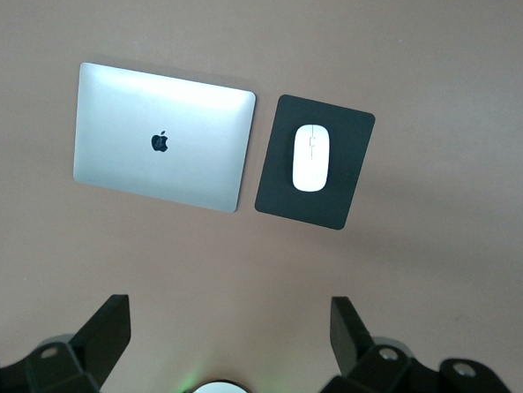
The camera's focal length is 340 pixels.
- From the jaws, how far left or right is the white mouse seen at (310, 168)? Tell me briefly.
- Probably 107 millimetres right.
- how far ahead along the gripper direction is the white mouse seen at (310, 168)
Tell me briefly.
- Approximately 406 millimetres.
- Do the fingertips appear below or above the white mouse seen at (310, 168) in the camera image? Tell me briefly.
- In the camera image, the fingertips are below the white mouse seen at (310, 168).
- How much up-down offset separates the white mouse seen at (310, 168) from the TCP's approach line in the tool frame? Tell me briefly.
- Looks like 54 millimetres up.
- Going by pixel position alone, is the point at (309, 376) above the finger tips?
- No.
